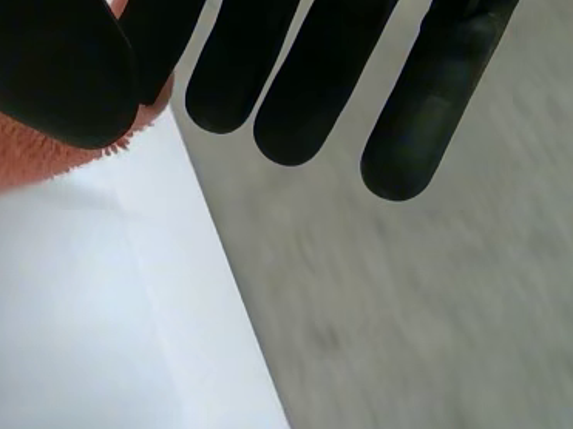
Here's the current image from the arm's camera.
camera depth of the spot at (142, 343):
47 cm.
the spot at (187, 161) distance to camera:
71 cm.
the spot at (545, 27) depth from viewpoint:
58 cm.
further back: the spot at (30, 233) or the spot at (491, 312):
The spot at (491, 312).
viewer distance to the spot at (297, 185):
66 cm.
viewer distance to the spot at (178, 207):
63 cm.
